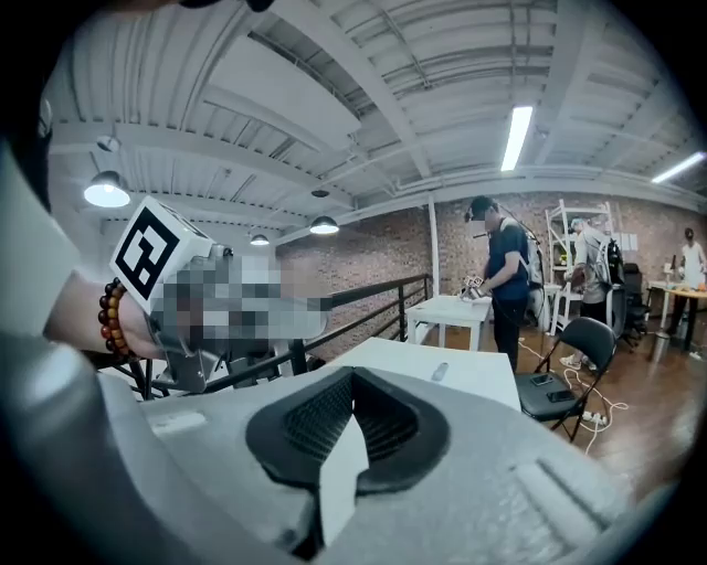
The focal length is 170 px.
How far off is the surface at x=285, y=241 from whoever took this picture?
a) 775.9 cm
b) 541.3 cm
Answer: b
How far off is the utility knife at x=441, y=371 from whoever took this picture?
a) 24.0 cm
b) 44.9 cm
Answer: b
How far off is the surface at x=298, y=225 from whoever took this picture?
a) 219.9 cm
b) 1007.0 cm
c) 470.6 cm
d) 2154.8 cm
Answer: c
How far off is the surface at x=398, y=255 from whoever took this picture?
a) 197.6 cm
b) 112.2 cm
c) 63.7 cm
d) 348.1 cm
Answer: d
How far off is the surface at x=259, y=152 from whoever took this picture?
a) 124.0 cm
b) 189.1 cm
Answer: b
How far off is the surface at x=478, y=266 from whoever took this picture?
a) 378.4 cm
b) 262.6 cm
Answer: b
